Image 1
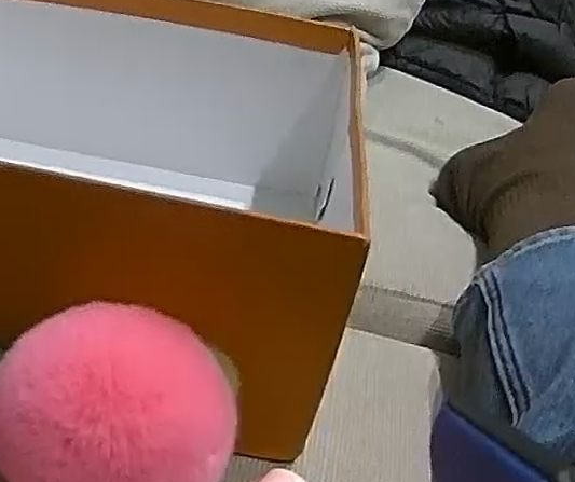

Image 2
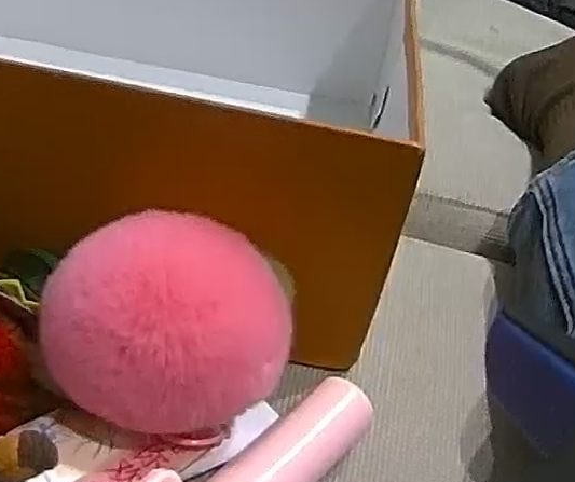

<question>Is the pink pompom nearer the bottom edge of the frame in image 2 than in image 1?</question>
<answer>no</answer>
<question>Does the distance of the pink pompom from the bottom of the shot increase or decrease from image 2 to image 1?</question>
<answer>decrease</answer>
